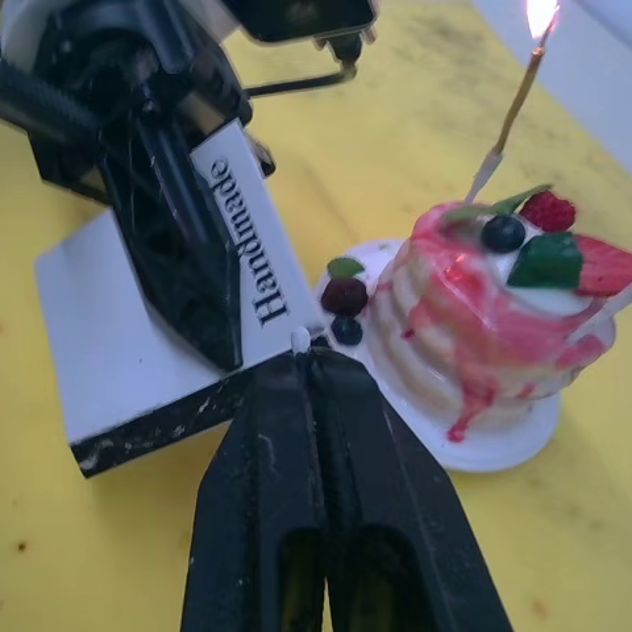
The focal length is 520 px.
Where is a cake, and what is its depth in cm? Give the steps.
Position in the image: (481, 299)
Edges: (420, 408), (572, 206)
Apparent size = √((572 − 420)² + (408 − 206)²) = 253 px
Physical size ≈ 9.4 cm
Distance from the camera = focal length × physical size ÷ apparent size = 520 × 9.4 ÷ 253 = 19.3 cm
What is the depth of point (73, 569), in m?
0.16
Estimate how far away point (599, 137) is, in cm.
42.8
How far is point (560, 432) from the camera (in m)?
0.24
